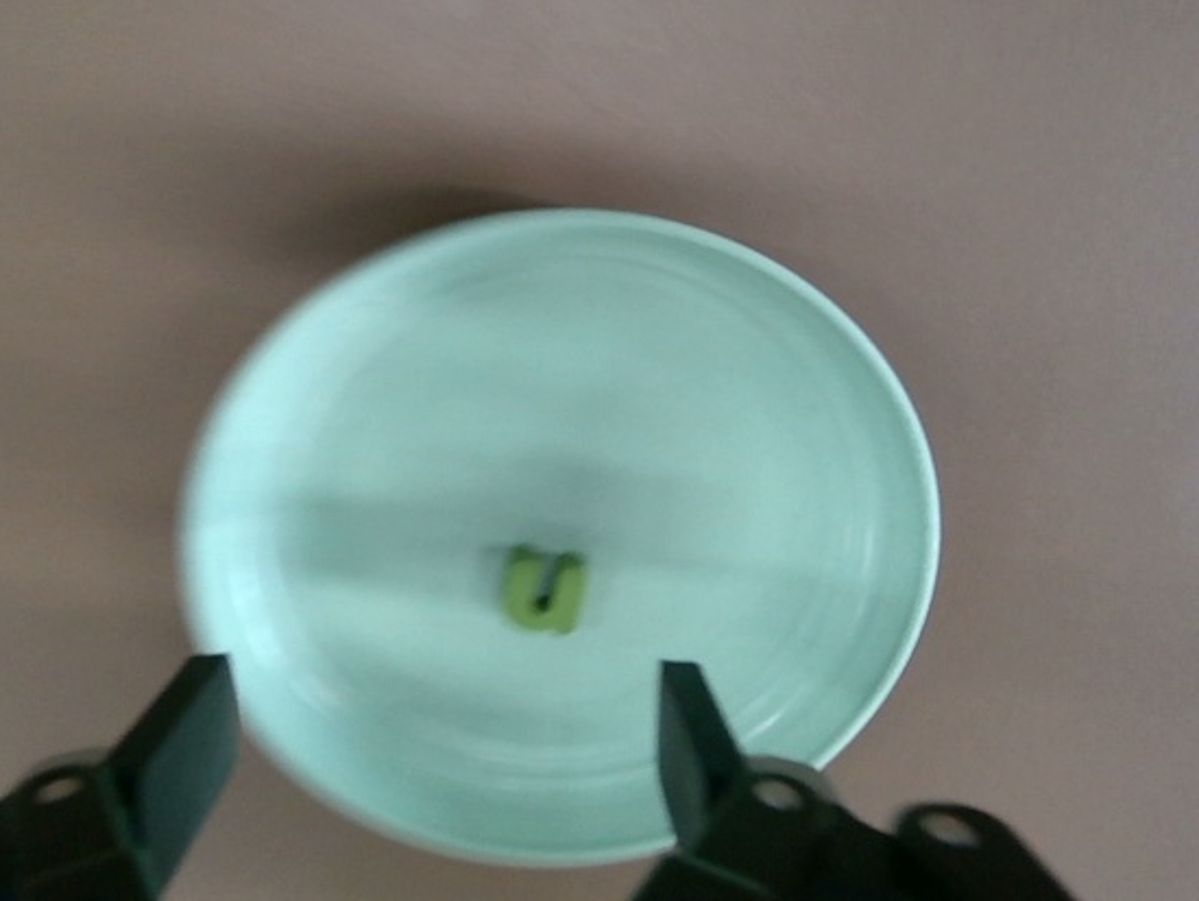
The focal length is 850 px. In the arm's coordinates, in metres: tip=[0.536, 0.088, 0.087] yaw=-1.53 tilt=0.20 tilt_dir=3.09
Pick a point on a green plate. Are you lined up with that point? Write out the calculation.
Green plate: pixel (785, 402)
Spot straight below the gripper: (471, 500)
Gap right in the picture ≈ 0.086 m
Gap up in the picture ≈ 0.031 m
Picture right, in the arm's axes = (cos(yaw), sin(yaw)) = (cos(-1.53), sin(-1.53)) = (0.041, -0.999)
Picture up, in the arm's axes = (-sin(yaw), cos(yaw)) = (0.999, 0.041)
Move = gap right × picture right + gap up × picture up = 0.086 × (0.041, -0.999) + 0.031 × (0.999, 0.041) = (0.034, -0.085) m
Target = tip + move = (0.536, 0.088) + (0.034, -0.085) = (0.570, 0.003) m
Length of the move = √(0.034² + (-0.085)²) = 0.092 m
Lined up (within 0.02 m)? 0.092 ≥ 0.02, so no
